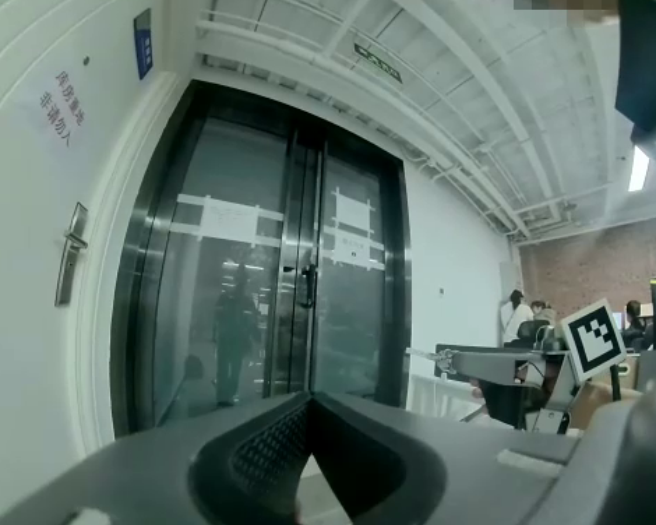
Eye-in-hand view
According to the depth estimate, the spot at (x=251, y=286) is 1.1m from the camera.
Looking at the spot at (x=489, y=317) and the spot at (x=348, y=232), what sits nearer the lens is the spot at (x=348, y=232).
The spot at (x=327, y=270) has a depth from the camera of 1.3m.
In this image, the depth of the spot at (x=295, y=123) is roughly 1.4m.
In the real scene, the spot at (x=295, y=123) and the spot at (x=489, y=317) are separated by 2.8m, point to point.
